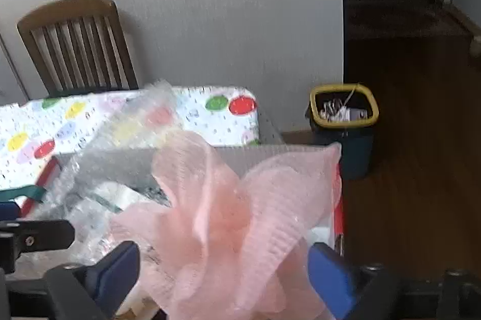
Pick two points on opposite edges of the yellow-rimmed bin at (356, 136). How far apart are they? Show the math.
Actual span ≈ 22.1 cm
Edge pixels: (310, 123), (374, 135)
Span in the image = sqrt((374 - 310)^2 + (135 - 123)^2) = 65 px
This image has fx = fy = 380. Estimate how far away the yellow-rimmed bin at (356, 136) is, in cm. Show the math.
Depth = focal length * actual span / span in the image = 380 * 22.1 / 65 = 129.2 cm
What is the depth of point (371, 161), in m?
1.416
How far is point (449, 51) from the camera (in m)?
1.958
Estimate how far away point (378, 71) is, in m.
1.878
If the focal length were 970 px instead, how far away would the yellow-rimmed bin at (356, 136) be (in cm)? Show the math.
Depth = focal length * actual span / span in the image = 970 * 22.1 / 65 = 329.8 cm
